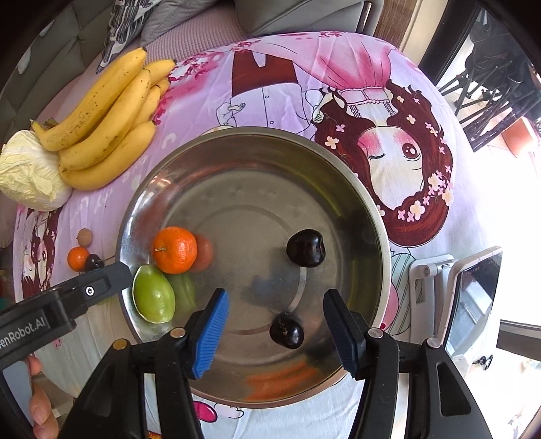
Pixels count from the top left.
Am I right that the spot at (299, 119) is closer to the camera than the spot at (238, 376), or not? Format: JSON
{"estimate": false}
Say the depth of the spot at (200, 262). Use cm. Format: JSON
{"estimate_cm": 17.9}
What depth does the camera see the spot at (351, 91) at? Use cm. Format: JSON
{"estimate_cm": 18.3}
